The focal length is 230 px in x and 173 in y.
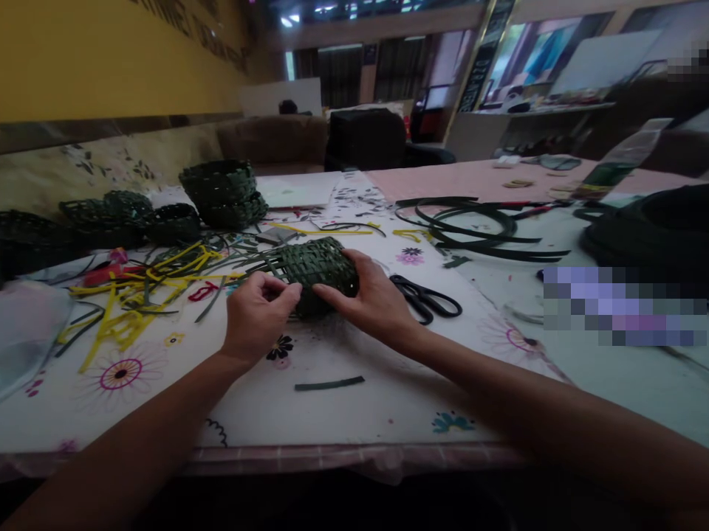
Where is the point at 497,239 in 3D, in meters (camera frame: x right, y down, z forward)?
(0.301, -0.074, 0.597)

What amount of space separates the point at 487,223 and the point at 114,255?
931mm

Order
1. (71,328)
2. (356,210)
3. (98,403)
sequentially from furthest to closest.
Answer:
(356,210) > (71,328) > (98,403)

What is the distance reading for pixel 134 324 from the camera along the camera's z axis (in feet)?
1.008

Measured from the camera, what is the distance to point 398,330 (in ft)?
0.802

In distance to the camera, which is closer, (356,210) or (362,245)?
(362,245)

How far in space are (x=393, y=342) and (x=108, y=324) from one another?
17.93 inches

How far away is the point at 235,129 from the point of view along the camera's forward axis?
1.395m

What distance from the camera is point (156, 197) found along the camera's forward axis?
89.4 cm

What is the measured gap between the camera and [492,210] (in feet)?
2.388

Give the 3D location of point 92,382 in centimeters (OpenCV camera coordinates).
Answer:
(-34.9, 21.0, 23.0)

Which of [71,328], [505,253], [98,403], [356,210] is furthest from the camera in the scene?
[356,210]

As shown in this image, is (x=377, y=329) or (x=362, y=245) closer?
(x=377, y=329)

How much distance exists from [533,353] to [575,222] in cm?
53.1

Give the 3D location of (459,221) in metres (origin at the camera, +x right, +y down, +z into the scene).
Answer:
(0.258, -0.148, 0.677)

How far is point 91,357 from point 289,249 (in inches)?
14.59

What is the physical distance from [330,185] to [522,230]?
2.078 ft

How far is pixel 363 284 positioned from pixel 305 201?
0.600 m

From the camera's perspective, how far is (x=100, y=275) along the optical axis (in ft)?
1.311

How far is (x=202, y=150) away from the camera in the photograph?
1.353 metres

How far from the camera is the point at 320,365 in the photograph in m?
0.289

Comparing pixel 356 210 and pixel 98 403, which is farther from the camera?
pixel 356 210

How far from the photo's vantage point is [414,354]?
23.8cm
